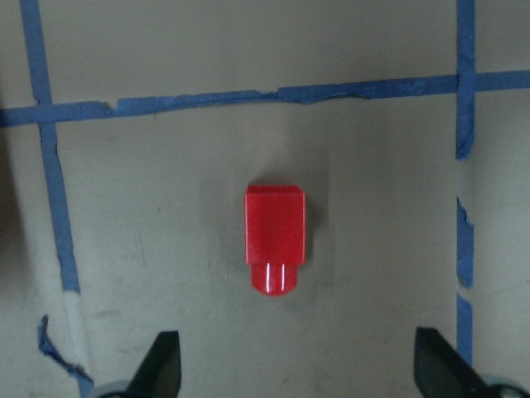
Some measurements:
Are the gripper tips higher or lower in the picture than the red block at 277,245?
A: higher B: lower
B

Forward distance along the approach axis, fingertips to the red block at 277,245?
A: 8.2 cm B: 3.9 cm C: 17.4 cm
B

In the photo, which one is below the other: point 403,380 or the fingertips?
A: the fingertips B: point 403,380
B

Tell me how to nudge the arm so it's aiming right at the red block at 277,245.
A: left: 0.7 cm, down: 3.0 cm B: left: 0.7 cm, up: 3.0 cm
B

